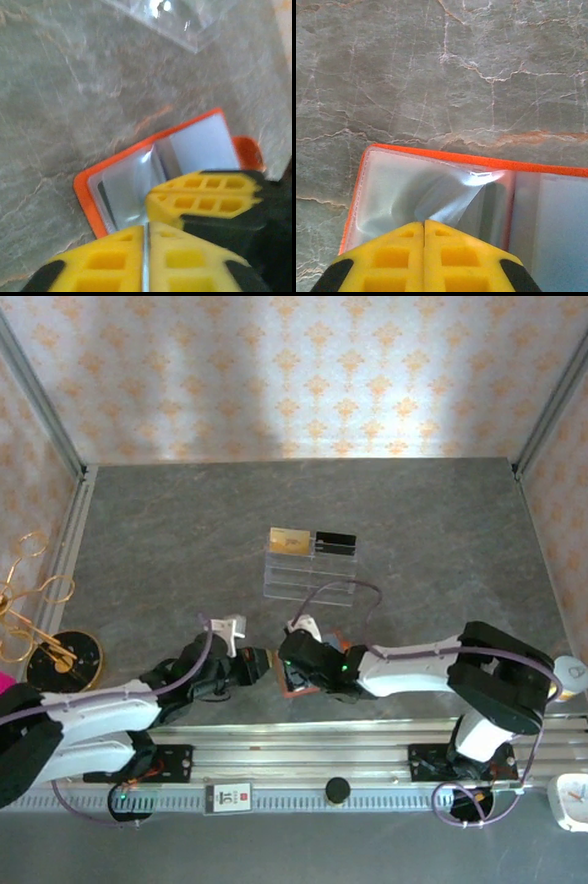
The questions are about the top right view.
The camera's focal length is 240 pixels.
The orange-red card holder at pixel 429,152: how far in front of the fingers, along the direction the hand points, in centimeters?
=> Roughly 2.8 cm
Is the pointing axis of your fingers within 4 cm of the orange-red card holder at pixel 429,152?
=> Yes
